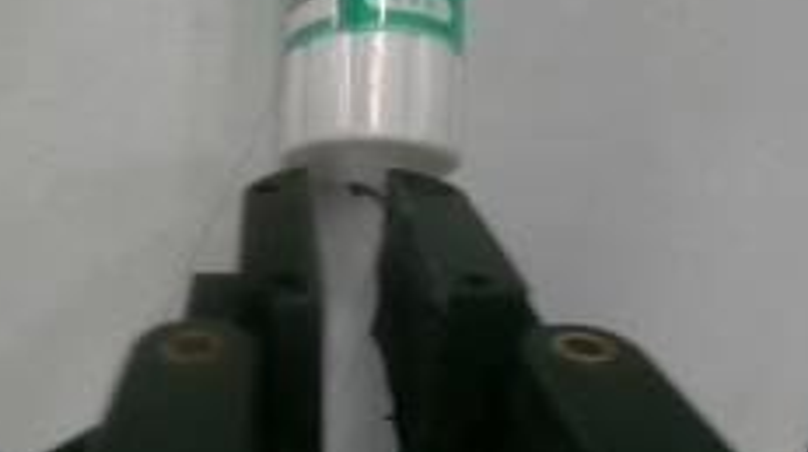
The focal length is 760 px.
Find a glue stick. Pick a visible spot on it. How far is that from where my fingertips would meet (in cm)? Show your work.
Where the fingertips would meet: pixel (327, 275), depth ≈ 10.8 cm
Glue stick: pixel (372, 29), depth ≈ 9.6 cm
Forward = object depth - fingertip depth = 9.6 - 10.8 = -1.2 cm
Right of the fingertips ≈ 0.5 cm
Down from the fingertips ≈ -3.1 cm
Total distance = sqrt(forward^2 + right^2 + down^2) = sqrt((-1.2)^2 + 0.5^2 + (-3.1)^2) = 3.4 cm
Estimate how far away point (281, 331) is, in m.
0.08
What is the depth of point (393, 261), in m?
0.10
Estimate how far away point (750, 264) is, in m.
0.13
